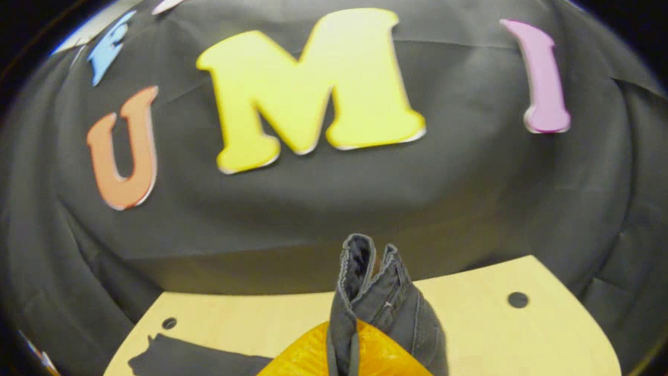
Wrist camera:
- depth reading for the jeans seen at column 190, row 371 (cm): 26.4
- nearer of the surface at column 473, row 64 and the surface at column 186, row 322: surface at column 473, row 64
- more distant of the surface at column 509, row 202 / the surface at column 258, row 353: surface at column 509, row 202
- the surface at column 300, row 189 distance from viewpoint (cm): 40.6
